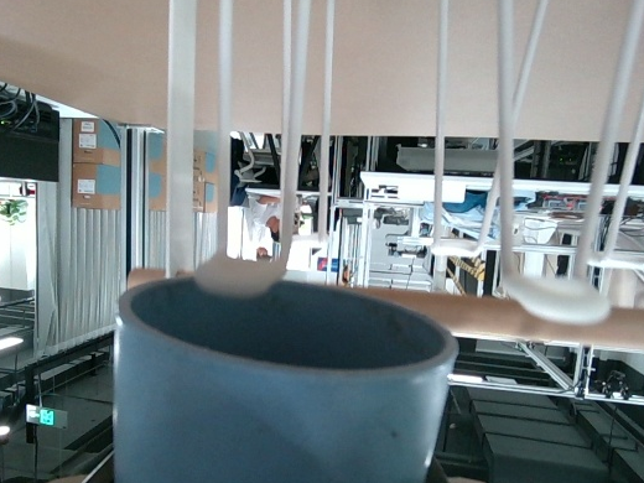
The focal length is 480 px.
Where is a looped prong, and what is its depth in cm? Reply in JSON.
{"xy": [556, 299], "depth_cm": 10.8}
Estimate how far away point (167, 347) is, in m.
0.082
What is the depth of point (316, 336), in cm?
14.0
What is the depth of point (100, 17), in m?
0.366
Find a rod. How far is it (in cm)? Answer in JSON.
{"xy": [624, 327], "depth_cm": 15.2}
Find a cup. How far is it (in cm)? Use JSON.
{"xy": [279, 434], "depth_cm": 7.8}
